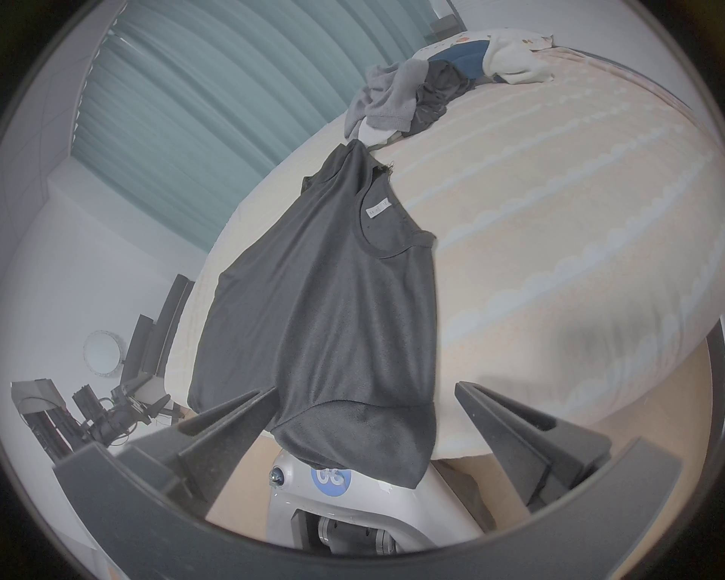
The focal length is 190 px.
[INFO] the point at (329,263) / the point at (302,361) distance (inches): 4.7
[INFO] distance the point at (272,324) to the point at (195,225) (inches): 99.8
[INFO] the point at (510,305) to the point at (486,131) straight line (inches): 10.1
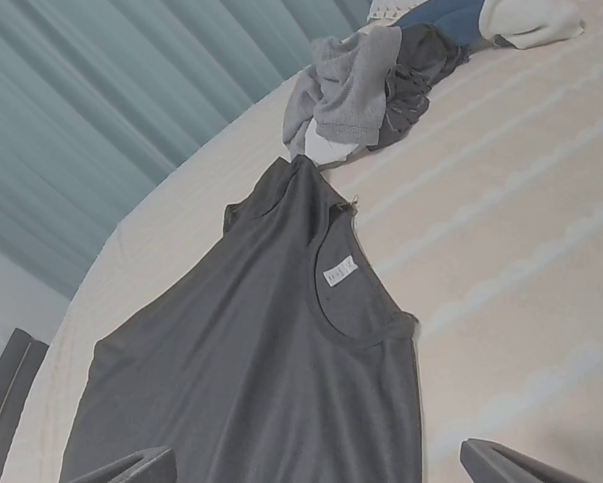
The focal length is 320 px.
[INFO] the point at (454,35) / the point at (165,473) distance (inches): 23.3
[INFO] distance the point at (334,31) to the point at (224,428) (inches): 64.8
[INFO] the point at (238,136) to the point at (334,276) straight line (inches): 33.3
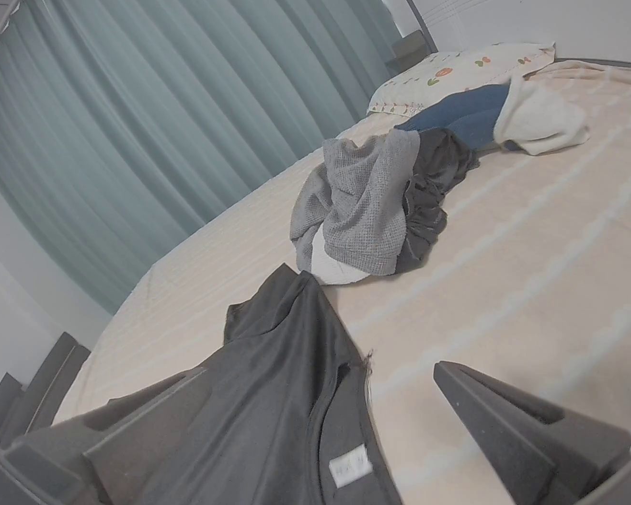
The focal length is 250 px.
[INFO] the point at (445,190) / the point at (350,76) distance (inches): 50.7
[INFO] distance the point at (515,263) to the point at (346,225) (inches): 7.0
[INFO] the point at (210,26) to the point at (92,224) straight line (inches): 65.3
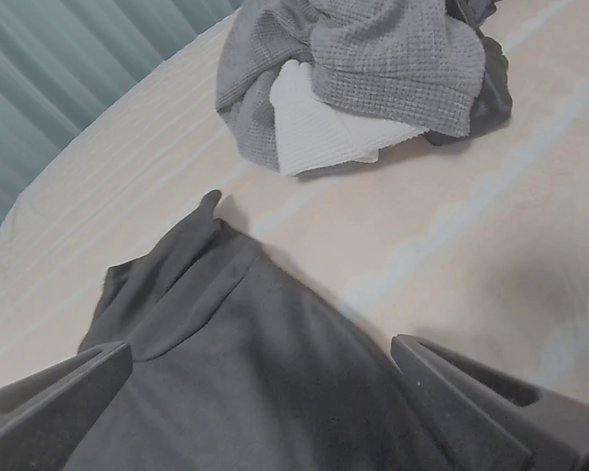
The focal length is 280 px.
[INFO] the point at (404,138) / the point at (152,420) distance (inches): 8.0
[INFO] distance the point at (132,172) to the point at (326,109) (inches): 12.2
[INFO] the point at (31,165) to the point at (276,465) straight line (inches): 72.8
